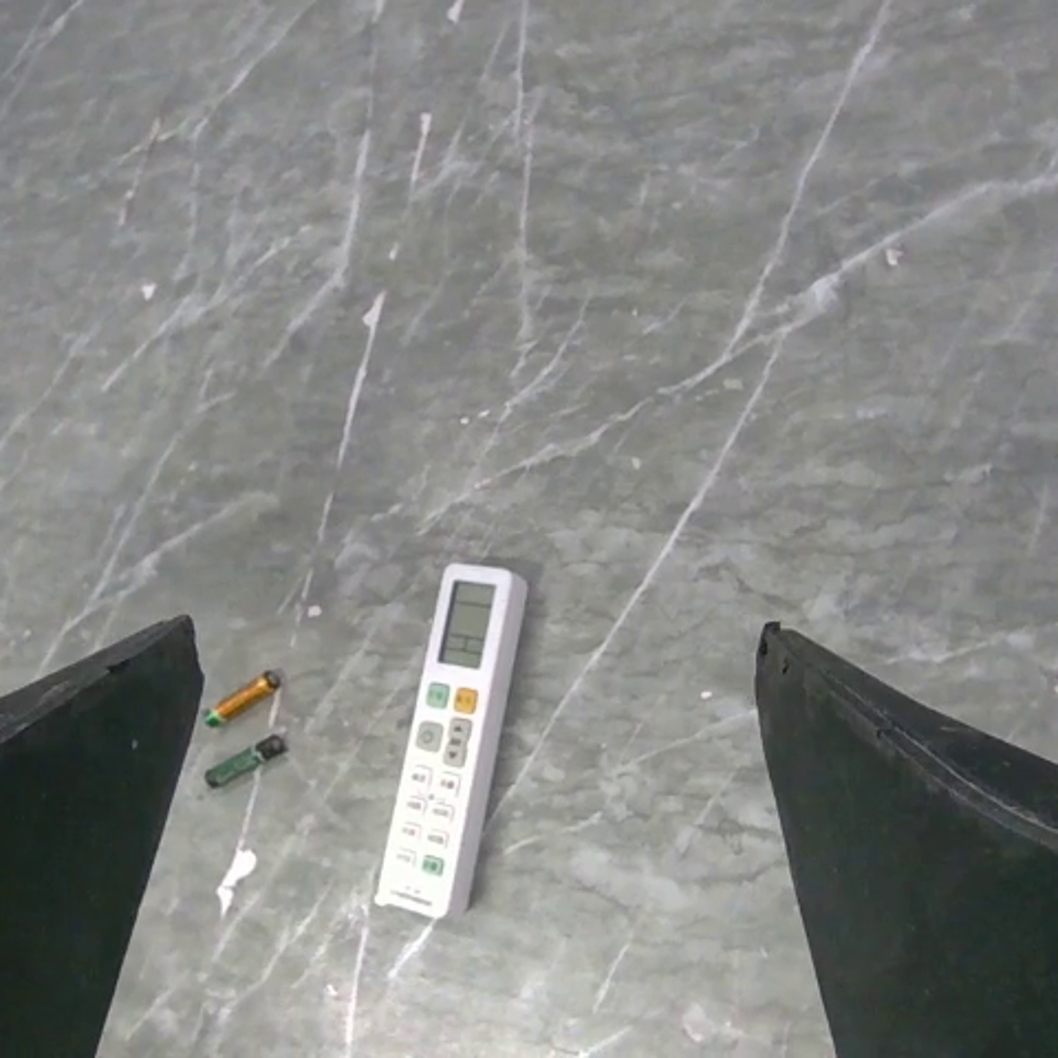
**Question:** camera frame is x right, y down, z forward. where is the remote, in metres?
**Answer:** (-0.028, 0.115, 0.406)

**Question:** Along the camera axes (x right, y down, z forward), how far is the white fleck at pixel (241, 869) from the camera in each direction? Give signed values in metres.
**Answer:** (-0.129, 0.167, 0.461)

